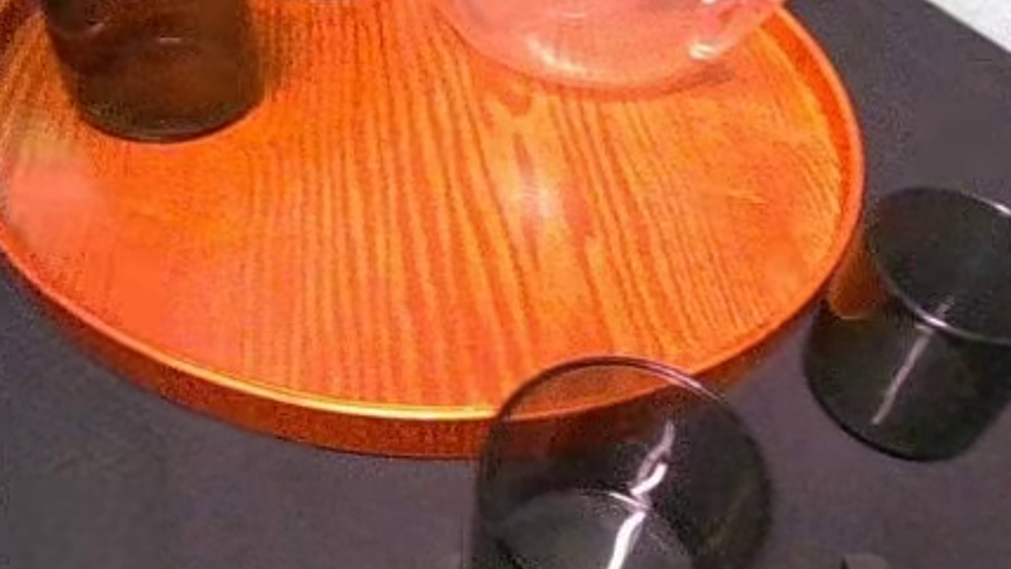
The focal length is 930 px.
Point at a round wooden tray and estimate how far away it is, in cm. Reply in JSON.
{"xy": [428, 225], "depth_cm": 31.9}
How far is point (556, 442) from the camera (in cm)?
23.9
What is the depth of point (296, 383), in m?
0.266
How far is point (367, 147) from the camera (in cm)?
34.1
